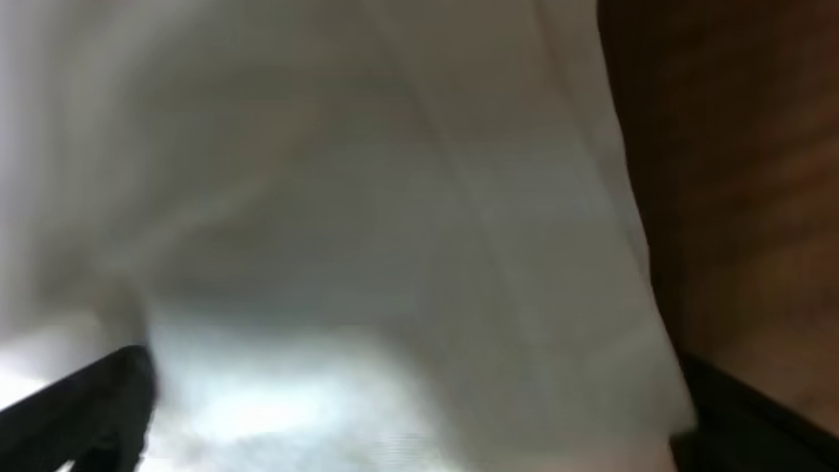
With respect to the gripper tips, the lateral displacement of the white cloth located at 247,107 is 25 mm to the left.
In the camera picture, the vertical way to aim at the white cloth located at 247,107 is up.
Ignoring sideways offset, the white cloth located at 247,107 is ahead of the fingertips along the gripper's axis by 10 mm.
